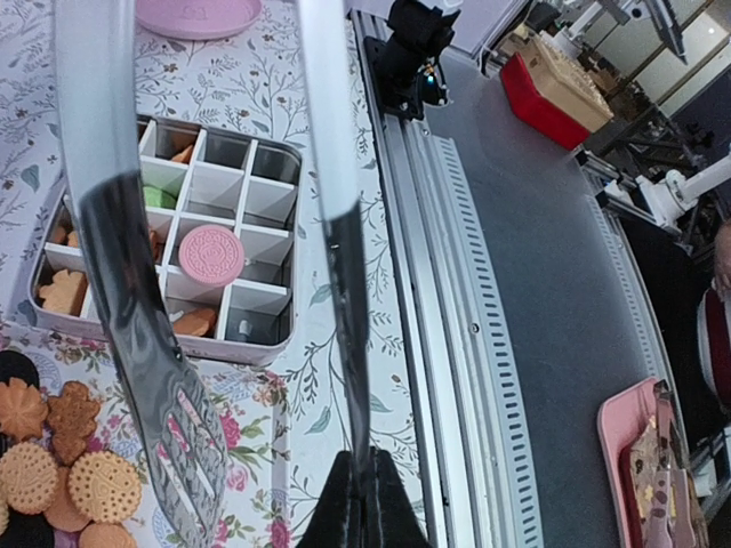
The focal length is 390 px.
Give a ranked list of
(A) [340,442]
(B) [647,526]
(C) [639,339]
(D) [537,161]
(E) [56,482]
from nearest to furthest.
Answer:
(E) [56,482], (A) [340,442], (B) [647,526], (C) [639,339], (D) [537,161]

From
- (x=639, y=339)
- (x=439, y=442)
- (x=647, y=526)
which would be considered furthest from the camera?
(x=639, y=339)

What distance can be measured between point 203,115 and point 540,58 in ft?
2.108

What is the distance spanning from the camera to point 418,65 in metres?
0.497

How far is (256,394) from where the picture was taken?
0.877 ft

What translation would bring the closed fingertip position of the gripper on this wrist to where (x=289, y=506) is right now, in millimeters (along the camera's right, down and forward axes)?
(-50, 110, 135)

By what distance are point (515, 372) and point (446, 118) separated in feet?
1.253

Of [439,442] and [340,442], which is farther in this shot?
[439,442]

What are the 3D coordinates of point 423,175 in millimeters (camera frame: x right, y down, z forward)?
(74, -114, 461)

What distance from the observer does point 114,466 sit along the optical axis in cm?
19.0

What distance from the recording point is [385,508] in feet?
0.214

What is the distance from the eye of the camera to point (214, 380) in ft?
0.847

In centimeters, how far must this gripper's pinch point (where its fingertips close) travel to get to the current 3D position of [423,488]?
23.7

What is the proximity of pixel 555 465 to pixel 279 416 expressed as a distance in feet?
0.984

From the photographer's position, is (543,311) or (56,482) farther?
(543,311)

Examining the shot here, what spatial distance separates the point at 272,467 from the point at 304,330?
112 millimetres

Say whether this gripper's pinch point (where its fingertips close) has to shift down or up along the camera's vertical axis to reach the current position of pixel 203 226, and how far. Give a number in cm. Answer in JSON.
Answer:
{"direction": "up", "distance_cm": 8.0}

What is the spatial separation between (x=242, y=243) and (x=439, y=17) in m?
0.364

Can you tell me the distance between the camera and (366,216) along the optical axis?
0.394m

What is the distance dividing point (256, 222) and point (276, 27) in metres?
0.369

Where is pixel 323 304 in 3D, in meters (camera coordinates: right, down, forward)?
(-0.032, 0.030, 0.326)

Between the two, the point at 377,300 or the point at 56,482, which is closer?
the point at 56,482

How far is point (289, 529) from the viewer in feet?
0.727

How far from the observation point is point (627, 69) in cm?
333.6

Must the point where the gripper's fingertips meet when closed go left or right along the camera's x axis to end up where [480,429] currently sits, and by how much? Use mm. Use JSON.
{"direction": "right", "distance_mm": 110}

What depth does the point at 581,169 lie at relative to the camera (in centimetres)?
71.1

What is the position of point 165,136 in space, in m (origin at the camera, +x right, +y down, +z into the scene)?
(-0.168, -0.113, 0.292)
